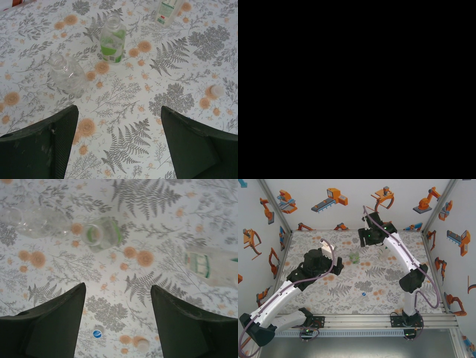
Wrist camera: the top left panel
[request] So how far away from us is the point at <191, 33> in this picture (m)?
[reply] 0.468 m.
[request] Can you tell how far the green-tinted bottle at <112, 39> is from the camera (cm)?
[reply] 31.5 cm.
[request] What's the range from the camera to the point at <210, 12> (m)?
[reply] 0.492 m.
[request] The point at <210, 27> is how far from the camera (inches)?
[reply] 18.7 in.
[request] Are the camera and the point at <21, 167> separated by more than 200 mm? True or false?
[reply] False.
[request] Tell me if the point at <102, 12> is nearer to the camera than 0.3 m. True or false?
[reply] False.
